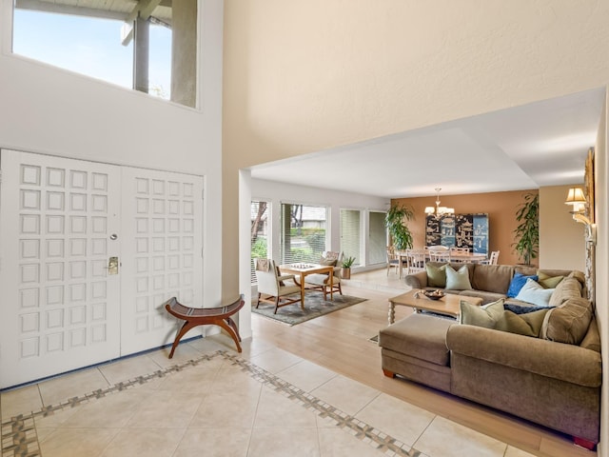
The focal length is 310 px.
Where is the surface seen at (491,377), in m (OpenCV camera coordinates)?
(1.41, 1.12, 2.31)

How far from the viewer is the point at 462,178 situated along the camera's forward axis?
6570 mm

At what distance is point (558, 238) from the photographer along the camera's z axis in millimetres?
5578

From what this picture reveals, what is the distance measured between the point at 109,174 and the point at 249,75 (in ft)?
6.40

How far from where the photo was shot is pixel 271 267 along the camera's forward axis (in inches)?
200

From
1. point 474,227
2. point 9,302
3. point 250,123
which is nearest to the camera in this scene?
point 9,302

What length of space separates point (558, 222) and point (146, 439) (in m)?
6.86

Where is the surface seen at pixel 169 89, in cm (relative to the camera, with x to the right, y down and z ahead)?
(-163, -168, 370)

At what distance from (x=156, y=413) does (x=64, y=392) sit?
0.95 meters

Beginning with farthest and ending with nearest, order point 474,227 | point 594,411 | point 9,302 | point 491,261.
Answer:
point 474,227 > point 491,261 > point 9,302 > point 594,411

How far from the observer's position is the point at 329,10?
2871mm

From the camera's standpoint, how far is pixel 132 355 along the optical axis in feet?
10.7

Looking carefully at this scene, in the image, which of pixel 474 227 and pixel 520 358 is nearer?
pixel 520 358

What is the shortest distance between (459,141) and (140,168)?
385cm

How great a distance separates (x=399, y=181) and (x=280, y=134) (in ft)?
14.4

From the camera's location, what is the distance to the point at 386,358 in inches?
114

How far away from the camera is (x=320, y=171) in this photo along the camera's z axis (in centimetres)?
588

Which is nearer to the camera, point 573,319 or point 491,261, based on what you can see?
point 573,319

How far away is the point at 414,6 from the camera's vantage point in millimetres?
2289

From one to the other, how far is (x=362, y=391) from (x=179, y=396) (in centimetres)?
153

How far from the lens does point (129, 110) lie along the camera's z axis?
3.22 metres

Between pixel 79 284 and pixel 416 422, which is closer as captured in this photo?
pixel 416 422

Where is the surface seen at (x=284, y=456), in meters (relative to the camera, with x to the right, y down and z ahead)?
(-0.12, 1.40, 1.88)
